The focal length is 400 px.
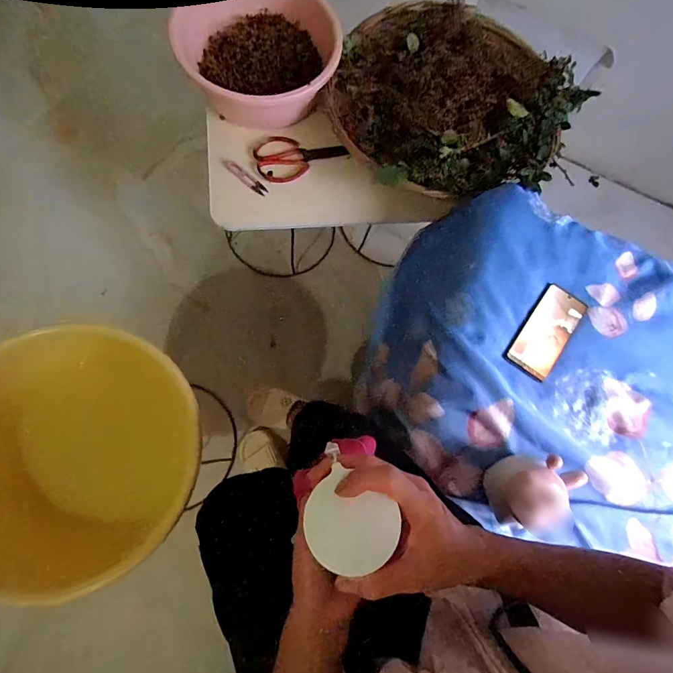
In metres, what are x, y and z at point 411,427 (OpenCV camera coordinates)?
(0.118, 0.145, 0.625)

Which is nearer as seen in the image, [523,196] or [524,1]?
[523,196]

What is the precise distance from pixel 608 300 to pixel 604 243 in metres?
0.11

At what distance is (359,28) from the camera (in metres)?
0.78

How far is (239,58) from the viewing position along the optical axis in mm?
809

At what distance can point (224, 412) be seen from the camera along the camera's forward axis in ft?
3.73

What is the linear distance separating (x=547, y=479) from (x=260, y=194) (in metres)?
0.71

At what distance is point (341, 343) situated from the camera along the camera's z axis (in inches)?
48.35

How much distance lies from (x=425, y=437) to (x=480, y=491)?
0.11 metres

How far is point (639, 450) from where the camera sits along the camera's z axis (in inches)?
24.28

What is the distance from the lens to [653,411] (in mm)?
626

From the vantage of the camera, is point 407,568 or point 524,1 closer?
point 407,568

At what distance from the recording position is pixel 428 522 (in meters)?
0.31

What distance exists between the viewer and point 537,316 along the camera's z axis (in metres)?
0.65

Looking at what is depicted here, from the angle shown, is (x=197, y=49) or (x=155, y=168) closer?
(x=197, y=49)

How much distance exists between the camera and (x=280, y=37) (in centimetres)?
79.3

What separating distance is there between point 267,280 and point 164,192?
47.4 cm

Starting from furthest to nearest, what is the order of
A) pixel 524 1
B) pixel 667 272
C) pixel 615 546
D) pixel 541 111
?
pixel 524 1, pixel 541 111, pixel 667 272, pixel 615 546

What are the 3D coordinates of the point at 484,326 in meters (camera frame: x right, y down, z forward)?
(0.241, -0.017, 0.644)

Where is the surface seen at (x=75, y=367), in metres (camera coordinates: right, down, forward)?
(-0.499, 0.060, 0.766)

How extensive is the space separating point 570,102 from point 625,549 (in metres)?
0.81

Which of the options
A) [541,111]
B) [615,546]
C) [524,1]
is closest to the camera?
[615,546]

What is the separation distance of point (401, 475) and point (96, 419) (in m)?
0.72
